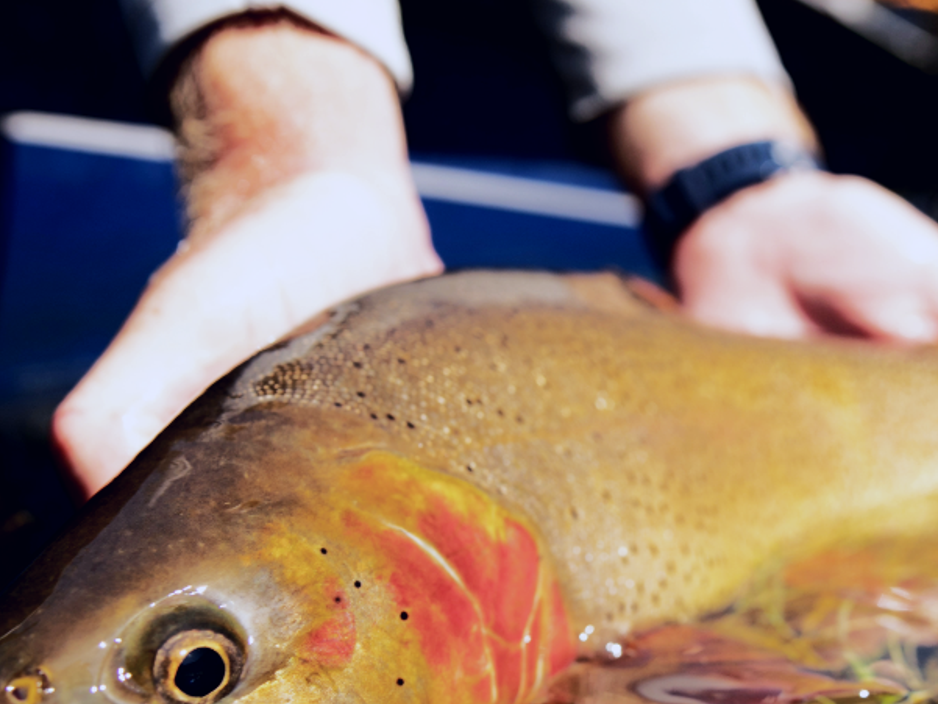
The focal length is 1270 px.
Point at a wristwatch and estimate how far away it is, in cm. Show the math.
Location: (714, 188)
Edge pixels: (643, 228), (793, 144)
Size in pixels = √((793 - 643)² + (228 - 144)²) = 172 px
Actual size ≈ 6.0 cm
Distance from the camera = focal length · actual size / size in pixels = 1270 · 6.0 / 172 = 44.3 cm
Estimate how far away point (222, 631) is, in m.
0.225
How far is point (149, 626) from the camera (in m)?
0.221
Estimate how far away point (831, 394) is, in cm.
37.5
